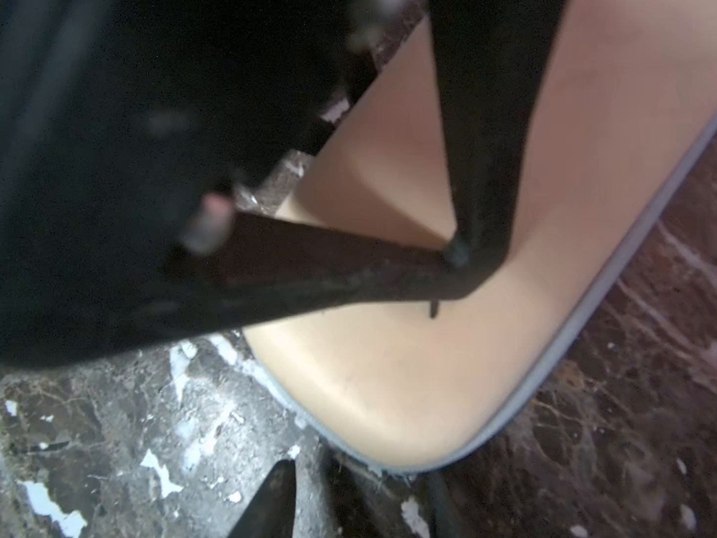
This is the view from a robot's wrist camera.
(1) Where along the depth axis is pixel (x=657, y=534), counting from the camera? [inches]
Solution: 3.6 in
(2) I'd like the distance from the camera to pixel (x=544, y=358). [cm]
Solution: 8.4 cm
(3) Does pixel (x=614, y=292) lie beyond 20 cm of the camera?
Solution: nope
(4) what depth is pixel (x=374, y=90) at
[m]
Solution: 0.090 m
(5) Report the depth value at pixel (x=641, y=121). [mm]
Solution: 83 mm
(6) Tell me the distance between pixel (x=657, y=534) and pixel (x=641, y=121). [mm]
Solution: 105 mm
